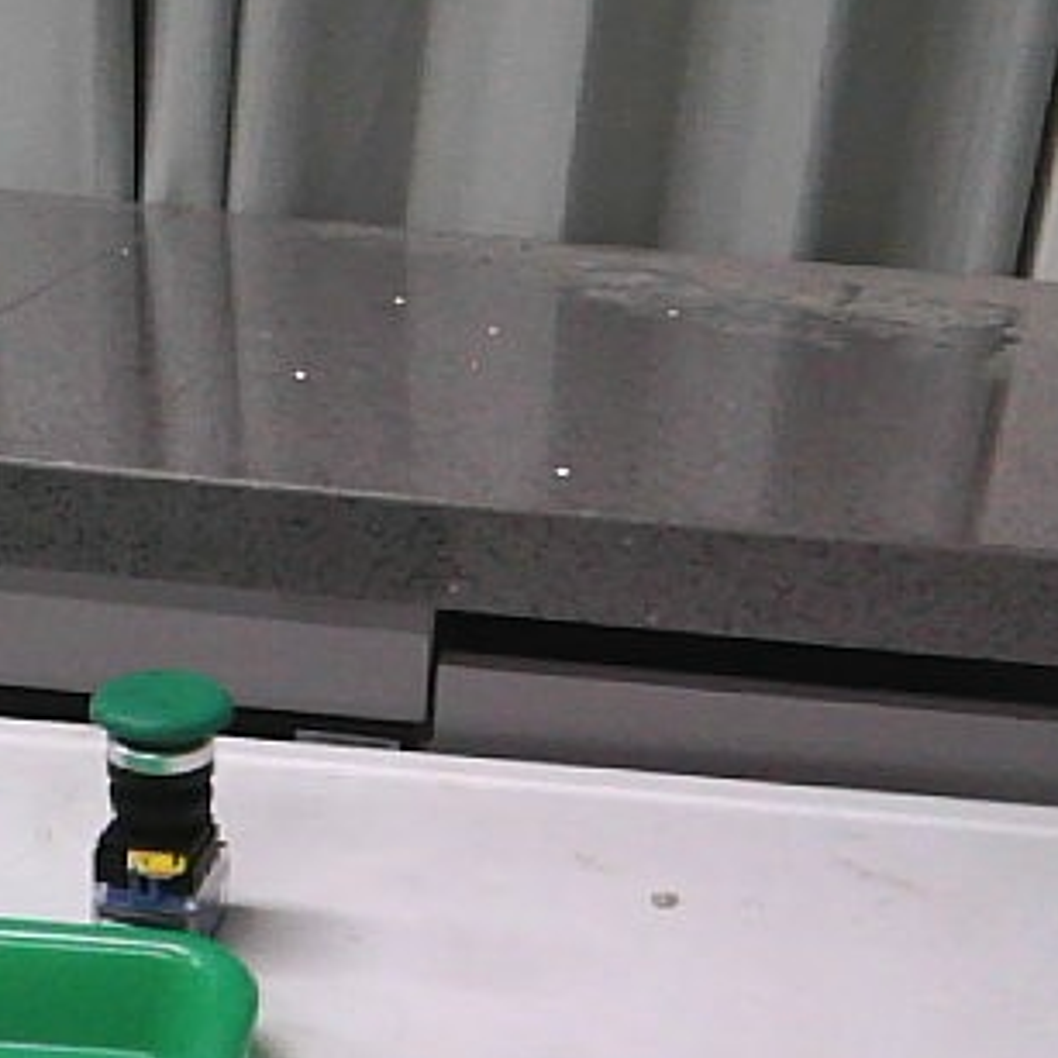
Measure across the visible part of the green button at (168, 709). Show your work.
Actual size ≈ 3.8 cm
Edges: (91, 709), (232, 709)
Size in pixels = 232 - 91 = 141 px
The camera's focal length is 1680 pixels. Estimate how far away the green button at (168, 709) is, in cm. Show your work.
Distance = focal length * actual size / size in pixels = 1680 * 3.8 / 141 = 45.3 cm
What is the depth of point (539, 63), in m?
1.125
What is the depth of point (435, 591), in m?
0.595
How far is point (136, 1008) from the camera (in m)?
0.447
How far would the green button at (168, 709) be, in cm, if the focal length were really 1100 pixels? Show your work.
Distance = focal length * actual size / size in pixels = 1100 * 3.8 / 141 = 29.6 cm
